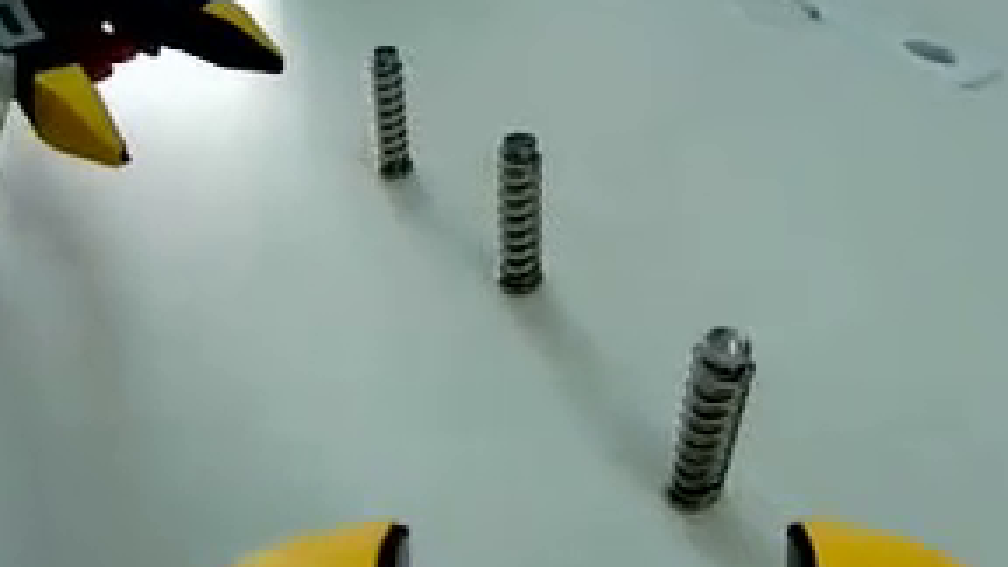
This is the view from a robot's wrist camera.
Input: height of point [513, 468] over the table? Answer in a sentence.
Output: It's 0.0 cm up.
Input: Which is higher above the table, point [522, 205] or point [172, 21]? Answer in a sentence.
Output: It's point [172, 21].
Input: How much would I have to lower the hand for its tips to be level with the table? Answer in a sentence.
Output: The tips are 5.4 cm up.
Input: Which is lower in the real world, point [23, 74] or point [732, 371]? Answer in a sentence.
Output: Point [732, 371] is lower.
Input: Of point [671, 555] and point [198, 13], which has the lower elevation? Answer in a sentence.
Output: It's point [671, 555].
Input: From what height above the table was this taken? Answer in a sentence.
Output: It's 17.3 cm up.
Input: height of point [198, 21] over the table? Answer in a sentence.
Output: Its height is 7.3 cm.
